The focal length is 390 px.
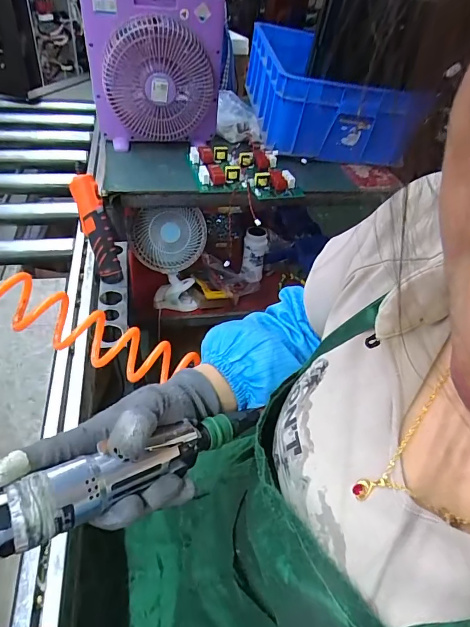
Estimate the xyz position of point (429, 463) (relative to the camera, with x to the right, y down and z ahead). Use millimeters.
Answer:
(104, 80, 210)

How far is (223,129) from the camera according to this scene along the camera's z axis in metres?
1.163

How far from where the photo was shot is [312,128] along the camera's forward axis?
1.020m

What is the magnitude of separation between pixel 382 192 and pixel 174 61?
59.9 cm

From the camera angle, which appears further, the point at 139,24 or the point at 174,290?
the point at 174,290

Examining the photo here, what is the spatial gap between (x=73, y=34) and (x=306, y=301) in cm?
145.3

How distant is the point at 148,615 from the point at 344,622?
0.380m

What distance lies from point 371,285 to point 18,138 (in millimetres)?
1193

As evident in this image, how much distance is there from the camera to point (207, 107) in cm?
101.0

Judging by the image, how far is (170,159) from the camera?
3.377 feet

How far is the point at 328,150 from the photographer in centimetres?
107.1

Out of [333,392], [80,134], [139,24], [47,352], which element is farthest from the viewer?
[80,134]

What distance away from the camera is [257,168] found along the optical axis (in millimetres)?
1000

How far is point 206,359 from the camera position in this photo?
1.289 ft

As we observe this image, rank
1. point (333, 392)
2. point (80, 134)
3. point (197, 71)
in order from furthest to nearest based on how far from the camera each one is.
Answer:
point (80, 134), point (197, 71), point (333, 392)

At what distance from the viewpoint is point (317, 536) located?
0.240 metres

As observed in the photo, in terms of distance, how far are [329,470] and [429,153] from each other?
1.119m

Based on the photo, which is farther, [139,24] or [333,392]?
[139,24]

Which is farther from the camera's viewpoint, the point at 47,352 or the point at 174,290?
the point at 174,290

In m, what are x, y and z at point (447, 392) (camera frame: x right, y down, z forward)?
(0.116, 0.043, 0.215)

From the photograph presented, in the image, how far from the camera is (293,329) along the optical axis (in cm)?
40.4

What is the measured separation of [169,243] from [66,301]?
2.160ft

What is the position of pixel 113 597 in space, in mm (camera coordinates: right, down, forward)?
(-162, 377, 524)
